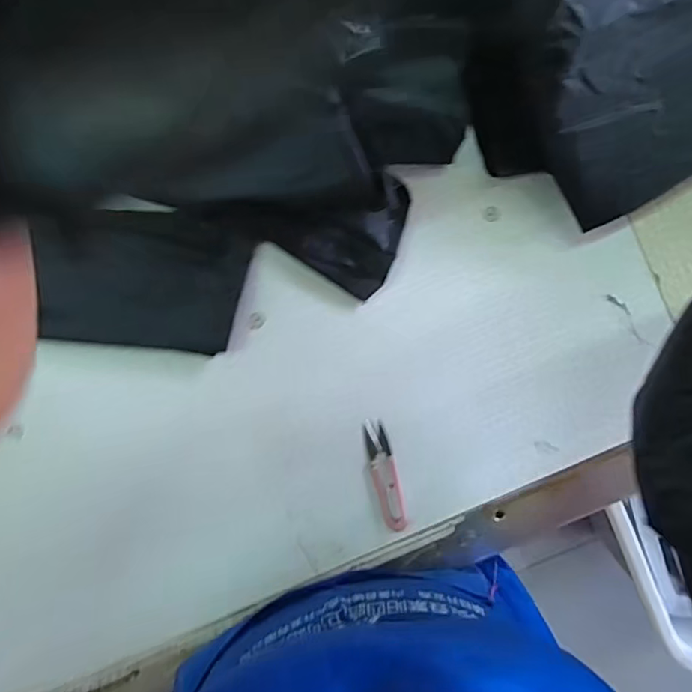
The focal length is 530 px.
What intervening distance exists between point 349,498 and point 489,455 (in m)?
0.137

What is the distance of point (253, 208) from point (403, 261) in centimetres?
14.4

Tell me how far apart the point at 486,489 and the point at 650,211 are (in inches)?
11.95

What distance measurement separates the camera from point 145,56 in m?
0.377

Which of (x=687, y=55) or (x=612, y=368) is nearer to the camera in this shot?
(x=687, y=55)

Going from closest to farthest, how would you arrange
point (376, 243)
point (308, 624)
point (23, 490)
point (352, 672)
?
point (352, 672) < point (308, 624) < point (376, 243) < point (23, 490)

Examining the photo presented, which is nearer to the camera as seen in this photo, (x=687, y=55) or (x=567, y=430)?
(x=687, y=55)

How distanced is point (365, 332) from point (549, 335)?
0.174 metres

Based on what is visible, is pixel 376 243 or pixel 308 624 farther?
pixel 376 243

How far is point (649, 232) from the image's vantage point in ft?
1.604

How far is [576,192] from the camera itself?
438mm

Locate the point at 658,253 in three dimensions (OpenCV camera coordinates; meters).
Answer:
(0.292, -0.087, 0.487)

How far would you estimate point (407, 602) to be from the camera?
16.37 inches

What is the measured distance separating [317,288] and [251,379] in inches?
4.16

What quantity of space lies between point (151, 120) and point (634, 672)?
150.0 cm

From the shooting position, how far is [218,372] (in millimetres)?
499

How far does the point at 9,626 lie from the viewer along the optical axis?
534 millimetres

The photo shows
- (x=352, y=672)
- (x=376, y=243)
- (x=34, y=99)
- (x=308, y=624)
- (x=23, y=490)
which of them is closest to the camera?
(x=352, y=672)

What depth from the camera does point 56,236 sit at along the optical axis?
426 millimetres

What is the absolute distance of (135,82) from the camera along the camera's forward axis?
386 millimetres

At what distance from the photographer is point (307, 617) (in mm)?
424

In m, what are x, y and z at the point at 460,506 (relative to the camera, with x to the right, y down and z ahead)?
(0.107, 0.149, 0.511)

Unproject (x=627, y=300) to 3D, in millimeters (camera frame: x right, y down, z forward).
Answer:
(261, -43, 488)
